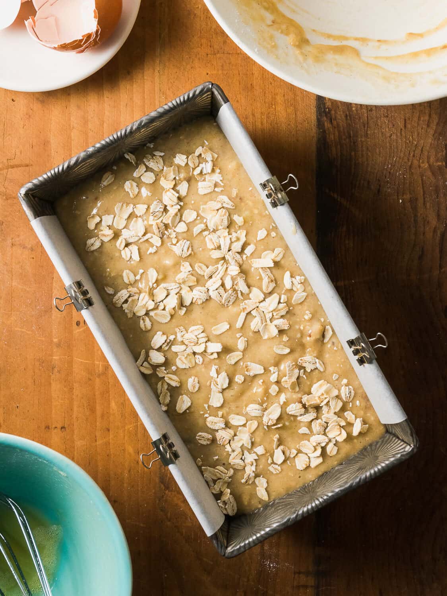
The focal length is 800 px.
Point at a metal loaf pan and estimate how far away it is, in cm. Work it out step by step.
Position in the image: (140, 389)
Edges: (108, 139), (322, 504)
Apparent size = √((322 - 108)² + (504 - 139)²) = 423 px
Real size ≈ 24.0 cm
Depth = focal length × real size / apparent size = 800 × 24.0 / 423 = 45.4 cm
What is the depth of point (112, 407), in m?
0.50
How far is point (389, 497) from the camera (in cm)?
49.8
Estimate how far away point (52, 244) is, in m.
0.45
